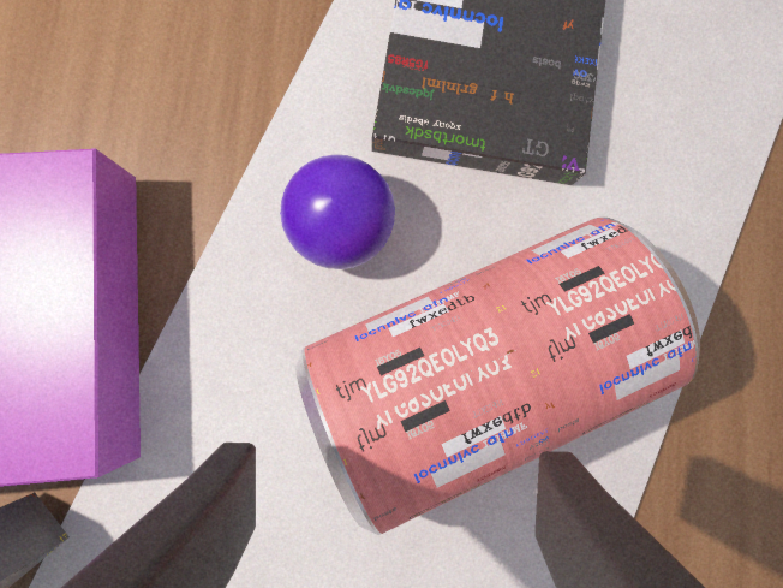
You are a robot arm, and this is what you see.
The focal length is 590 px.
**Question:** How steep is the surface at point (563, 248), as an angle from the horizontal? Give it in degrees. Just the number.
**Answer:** 57

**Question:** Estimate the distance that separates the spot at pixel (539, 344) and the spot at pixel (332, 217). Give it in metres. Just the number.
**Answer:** 0.081

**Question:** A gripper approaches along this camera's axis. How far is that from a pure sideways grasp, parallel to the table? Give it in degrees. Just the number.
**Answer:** 85

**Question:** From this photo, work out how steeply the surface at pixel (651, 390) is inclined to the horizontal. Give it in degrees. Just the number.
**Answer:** 51

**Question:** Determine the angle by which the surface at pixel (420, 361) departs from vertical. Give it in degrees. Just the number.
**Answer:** 66

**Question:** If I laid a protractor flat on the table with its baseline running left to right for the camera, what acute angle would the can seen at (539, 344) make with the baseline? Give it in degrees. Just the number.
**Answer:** 24

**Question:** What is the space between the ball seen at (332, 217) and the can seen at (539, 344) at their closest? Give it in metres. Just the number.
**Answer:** 0.021

